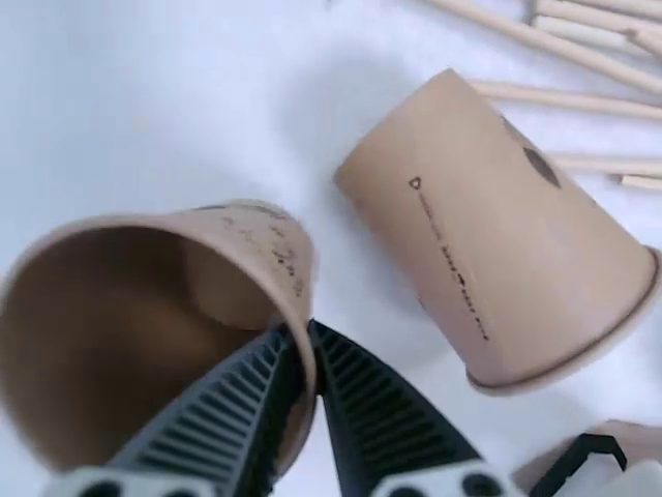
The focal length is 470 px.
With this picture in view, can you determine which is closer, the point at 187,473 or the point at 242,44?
the point at 187,473

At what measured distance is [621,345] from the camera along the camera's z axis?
0.190 metres

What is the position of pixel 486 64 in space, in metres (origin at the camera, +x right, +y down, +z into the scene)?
(0.058, -0.069, 0.175)

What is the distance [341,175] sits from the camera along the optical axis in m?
0.145

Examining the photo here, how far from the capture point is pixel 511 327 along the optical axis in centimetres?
12.7

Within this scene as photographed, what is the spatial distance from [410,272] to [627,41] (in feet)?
0.372

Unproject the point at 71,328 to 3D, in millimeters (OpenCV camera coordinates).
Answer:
(-79, 24, 142)

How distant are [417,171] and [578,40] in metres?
0.092

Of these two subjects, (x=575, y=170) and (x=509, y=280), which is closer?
(x=509, y=280)

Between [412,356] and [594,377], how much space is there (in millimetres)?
75

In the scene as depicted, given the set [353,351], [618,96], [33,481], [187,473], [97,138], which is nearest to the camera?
[187,473]

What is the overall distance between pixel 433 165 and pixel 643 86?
0.319 ft

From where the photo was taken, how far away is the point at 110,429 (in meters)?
0.141

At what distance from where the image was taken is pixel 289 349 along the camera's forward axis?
0.115 m

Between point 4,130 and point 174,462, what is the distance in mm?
221

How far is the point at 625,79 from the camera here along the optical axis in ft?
0.542

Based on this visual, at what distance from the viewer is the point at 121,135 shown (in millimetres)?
216

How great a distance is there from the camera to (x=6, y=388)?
12.3 centimetres

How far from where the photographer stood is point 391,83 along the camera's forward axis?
18.4 cm

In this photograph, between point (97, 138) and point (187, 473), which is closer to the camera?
point (187, 473)

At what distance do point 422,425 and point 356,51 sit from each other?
146mm

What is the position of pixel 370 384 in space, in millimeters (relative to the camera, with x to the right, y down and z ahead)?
(9, 30, 103)

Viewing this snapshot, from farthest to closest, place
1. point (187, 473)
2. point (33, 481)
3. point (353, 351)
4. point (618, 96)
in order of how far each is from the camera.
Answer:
1. point (33, 481)
2. point (618, 96)
3. point (353, 351)
4. point (187, 473)
